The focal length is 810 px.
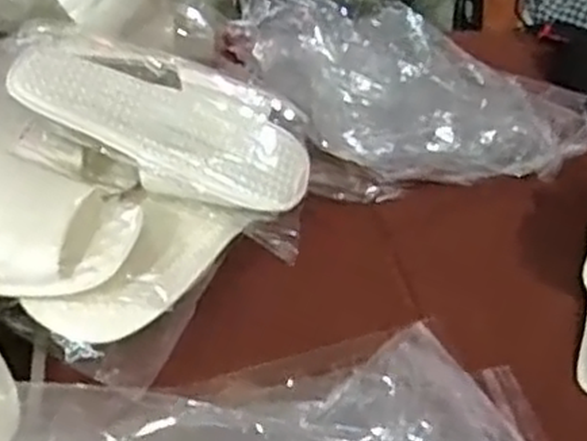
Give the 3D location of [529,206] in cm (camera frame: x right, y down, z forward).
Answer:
(22.0, -1.3, 75.3)

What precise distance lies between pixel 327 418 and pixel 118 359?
14.4 centimetres

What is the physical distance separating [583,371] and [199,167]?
329 mm

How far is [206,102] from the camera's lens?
0.69 metres

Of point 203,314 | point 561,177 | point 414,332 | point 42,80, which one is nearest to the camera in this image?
point 414,332

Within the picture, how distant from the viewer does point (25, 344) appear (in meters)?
0.57

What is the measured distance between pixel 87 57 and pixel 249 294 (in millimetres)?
237

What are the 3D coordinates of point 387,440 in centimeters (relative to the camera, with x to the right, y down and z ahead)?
(5.8, 13.5, 49.6)

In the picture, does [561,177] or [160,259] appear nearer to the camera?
[160,259]

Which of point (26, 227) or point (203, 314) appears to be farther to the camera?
point (203, 314)

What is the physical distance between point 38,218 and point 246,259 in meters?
0.21

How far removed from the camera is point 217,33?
0.93 m

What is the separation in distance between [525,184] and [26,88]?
1.489 feet

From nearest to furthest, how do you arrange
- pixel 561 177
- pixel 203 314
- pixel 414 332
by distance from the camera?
1. pixel 414 332
2. pixel 203 314
3. pixel 561 177

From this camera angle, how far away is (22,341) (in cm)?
57.1

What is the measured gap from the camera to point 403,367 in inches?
20.94

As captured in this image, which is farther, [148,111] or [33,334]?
[148,111]

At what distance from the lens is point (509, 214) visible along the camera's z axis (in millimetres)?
748

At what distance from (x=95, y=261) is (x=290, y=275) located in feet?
0.66

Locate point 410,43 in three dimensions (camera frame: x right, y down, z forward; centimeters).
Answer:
(14.4, -21.8, 100.4)

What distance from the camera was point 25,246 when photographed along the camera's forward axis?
531mm

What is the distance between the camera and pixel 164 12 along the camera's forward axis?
0.85 meters

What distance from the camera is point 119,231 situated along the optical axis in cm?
57.2
